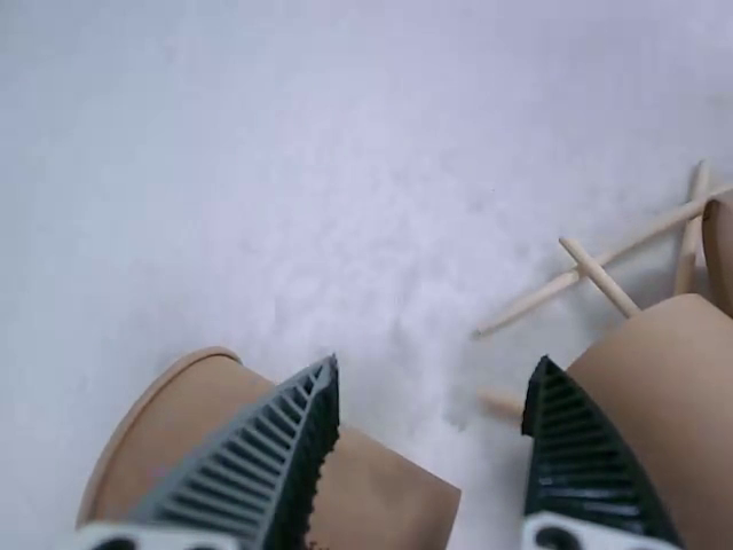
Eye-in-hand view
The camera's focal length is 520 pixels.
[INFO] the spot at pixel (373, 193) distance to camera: 21 cm
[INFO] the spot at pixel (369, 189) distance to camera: 21 cm
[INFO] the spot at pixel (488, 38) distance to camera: 23 cm
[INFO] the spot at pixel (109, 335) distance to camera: 20 cm
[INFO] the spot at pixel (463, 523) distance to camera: 16 cm
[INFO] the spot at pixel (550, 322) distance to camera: 18 cm
